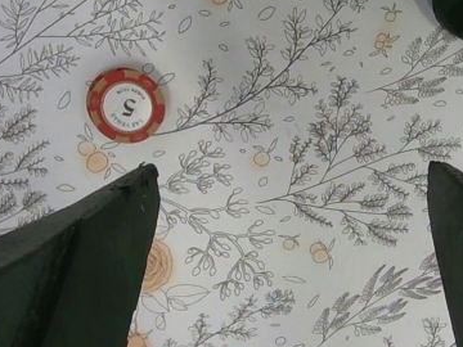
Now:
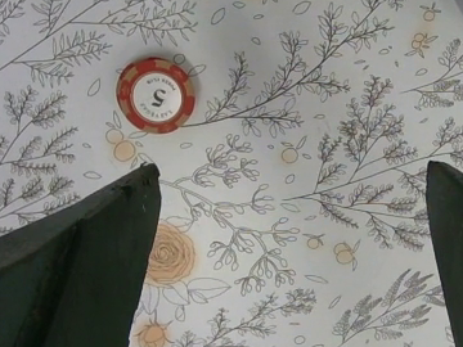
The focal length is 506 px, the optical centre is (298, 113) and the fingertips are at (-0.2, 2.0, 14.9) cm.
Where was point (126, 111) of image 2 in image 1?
[97, 122]
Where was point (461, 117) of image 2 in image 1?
[426, 113]
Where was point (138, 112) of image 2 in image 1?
[109, 122]
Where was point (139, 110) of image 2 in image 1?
[110, 120]
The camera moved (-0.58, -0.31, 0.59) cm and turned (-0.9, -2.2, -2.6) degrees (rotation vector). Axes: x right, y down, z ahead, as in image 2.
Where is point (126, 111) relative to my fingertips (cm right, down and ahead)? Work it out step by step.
In image 1: (97, 122)
Lens distortion: small
With the camera's turn undone = (97, 122) rotated by (0.9, 2.2, 2.6) degrees = (119, 105)
Disparity in x = 119 − 126 = -7 px, too small to triangulate
Estimated depth ≈ 26.8 cm
Right of the camera = (x − centre x) × depth ÷ focal length = (126 − 298) × 26.8 ÷ 506 = -9.1 cm
Down from the camera = (y − centre y) × depth ÷ focal length = (111 − 113) × 26.8 ÷ 506 = -0.1 cm
From the fingertips = (right, down, depth) − fingertips = (-9.1, -0.1, 26.8) − (-0.2, 2.0, 14.9) = (-8.9, -2.1, 11.9) cm
Would closing now pinch that exact spot? no
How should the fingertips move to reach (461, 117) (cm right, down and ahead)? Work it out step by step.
In image 1: (426, 113)
Lens distortion: small
With the camera's turn undone = (426, 113) rotated by (0.9, 2.2, 2.6) degrees = (447, 111)
Disparity in x = 447 − 461 = -14 px
Pixels from centre = 447 − 298 = 149 px
Depth = (focal length × move right − pixels from centre × move ahead) ÷ disparity = (506 × (-0.58) − 149 × 0.59) ÷ (-14) = (-293.48 − 87.91) ÷ (-14) = -381.39 ÷ (-14) = 27.2 cm
Right of the camera = (x − centre x) × depth ÷ focal length = (461 − 298) × 27.2 ÷ 506 = 8.8 cm
Down from the camera = (y − centre y) × depth ÷ focal length = (117 − 113) × 27.2 ÷ 506 = 0.2 cm
From the fingertips = (right, down, depth) − fingertips = (8.8, 0.2, 27.2) − (-0.2, 2.0, 14.9) = (9.0, -1.8, 12.3) cm
Would closing now pinch that exact spot? no
